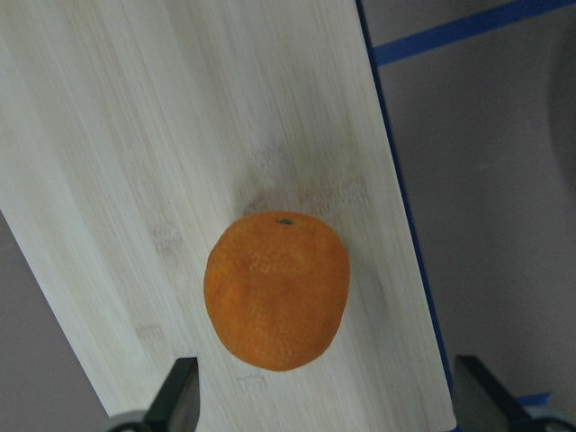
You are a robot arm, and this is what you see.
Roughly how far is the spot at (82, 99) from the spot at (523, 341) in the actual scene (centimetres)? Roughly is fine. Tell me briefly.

About 28 cm apart.

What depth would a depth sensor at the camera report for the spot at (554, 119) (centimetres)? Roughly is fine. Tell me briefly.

Around 20 cm.

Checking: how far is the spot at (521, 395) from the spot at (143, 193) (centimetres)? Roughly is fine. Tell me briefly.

Roughly 25 cm.

